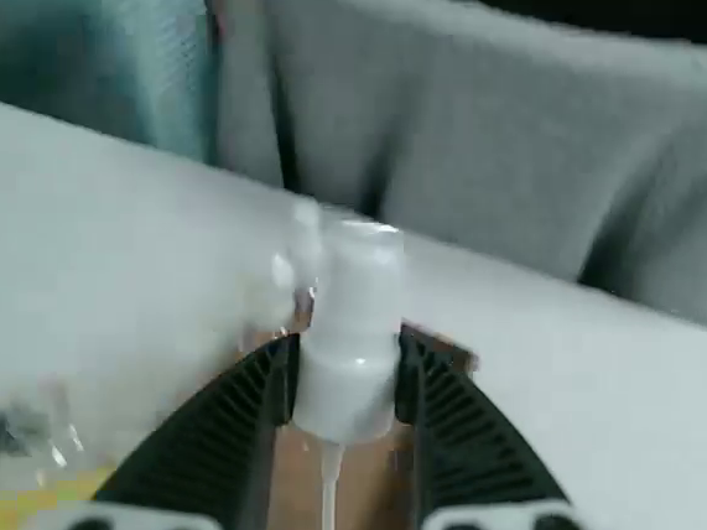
the surface at x=573, y=466 / the surface at x=599, y=60 distance (inches) = 11.3
Distance (the surface at x=224, y=48, the surface at x=429, y=315) (inches) = 11.9
the surface at x=573, y=466 depth from viewpoint (inches) = 15.5
farther from lens, the surface at x=341, y=375 or the surface at x=286, y=128 = surface at x=286, y=128
